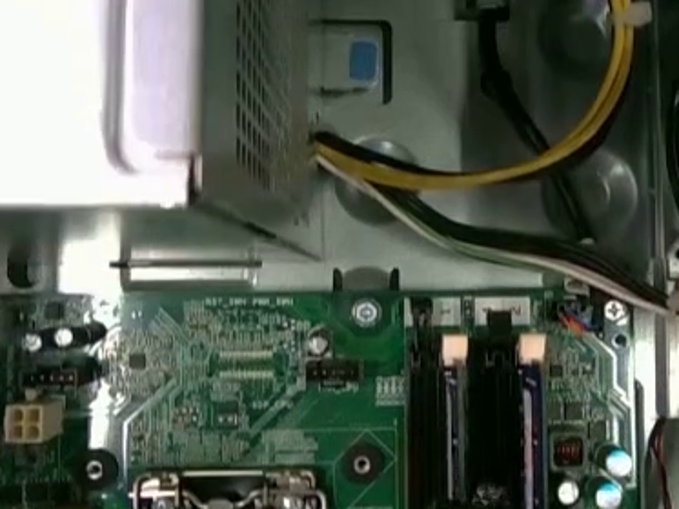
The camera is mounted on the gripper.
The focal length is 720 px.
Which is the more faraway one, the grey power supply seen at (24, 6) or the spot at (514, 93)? The spot at (514, 93)
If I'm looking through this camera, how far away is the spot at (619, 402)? About 8.0 in
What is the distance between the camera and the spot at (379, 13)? About 8.8 in
